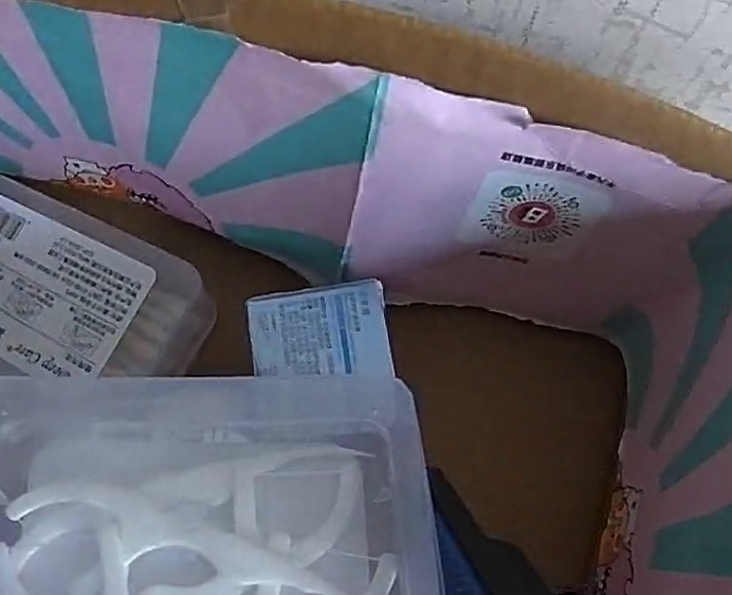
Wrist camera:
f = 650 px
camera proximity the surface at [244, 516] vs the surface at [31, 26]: The surface at [244, 516].
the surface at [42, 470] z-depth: 8.9 centimetres.
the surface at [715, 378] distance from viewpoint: 12.6 centimetres.
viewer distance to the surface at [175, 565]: 8.7 centimetres.
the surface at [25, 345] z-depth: 16.2 centimetres.
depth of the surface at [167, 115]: 14.6 centimetres.
